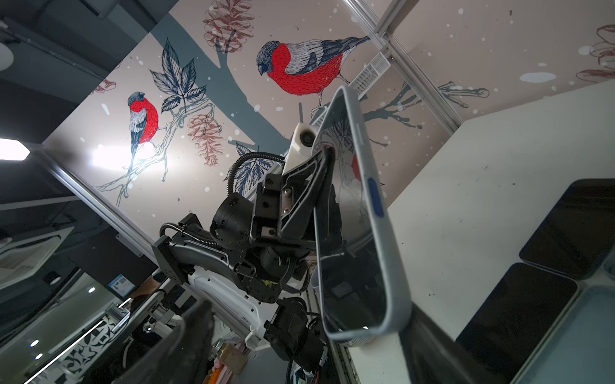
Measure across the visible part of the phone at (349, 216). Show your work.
True size ≈ 14.5 cm
Edges: (329, 107), (371, 335)
Apparent size = √((371 − 329)² + (335 − 107)²) = 232 px
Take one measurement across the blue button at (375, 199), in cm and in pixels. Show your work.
True size ≈ 2.0 cm
Edges: (370, 177), (380, 217)
Apparent size = √((380 − 370)² + (217 − 177)²) = 41 px
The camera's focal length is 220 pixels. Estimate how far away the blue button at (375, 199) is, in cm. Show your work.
Distance = focal length × true size ÷ apparent size = 220 × 2.0 ÷ 41 = 10.7 cm
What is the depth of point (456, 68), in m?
0.647
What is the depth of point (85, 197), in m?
0.670
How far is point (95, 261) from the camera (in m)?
0.735
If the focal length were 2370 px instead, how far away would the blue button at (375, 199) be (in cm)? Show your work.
Distance = focal length × true size ÷ apparent size = 2370 × 2.0 ÷ 41 = 115.6 cm
